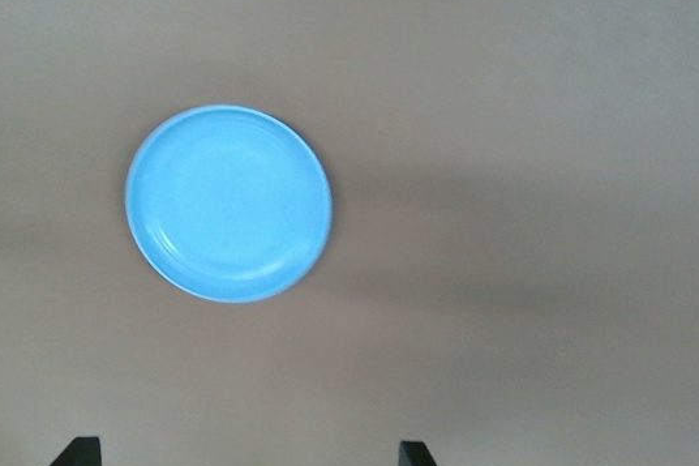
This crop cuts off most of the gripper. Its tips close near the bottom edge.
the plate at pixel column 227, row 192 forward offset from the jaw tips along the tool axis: 0.356 metres
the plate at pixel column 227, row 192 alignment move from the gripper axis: Left by 0.046 metres, up by 0.092 metres
